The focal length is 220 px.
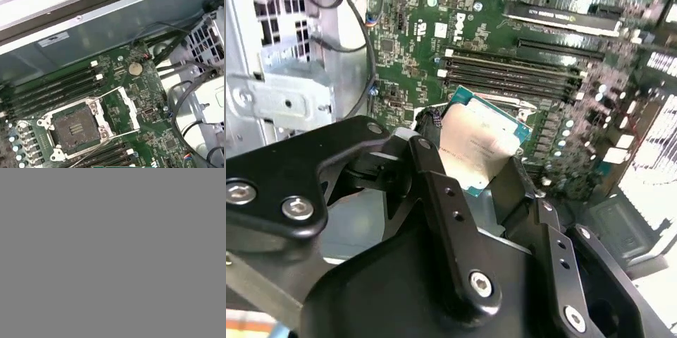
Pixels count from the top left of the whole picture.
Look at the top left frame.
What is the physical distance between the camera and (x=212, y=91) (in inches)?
10.06

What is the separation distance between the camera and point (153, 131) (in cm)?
32.9

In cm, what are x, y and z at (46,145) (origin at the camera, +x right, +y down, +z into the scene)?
(-9.8, 9.1, 32.2)

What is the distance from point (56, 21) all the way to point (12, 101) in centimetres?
18.8

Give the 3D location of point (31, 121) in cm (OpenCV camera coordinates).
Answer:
(-11.9, 5.6, 32.7)

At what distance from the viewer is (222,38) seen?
267mm

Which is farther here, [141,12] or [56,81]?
[56,81]

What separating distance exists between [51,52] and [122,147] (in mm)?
166

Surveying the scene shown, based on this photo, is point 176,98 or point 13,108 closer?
point 13,108

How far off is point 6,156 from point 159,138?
0.23m

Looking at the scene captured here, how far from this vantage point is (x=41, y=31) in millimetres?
189

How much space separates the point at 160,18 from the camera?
0.29 meters

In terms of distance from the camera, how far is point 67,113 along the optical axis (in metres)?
0.33

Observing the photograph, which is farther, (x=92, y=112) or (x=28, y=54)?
(x=92, y=112)

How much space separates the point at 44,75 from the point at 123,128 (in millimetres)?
143

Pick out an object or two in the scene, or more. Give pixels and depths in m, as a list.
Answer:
- motherboard socket (75, 129): 0.325 m

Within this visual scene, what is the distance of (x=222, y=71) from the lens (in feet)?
0.94

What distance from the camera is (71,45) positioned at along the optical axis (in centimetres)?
26.6
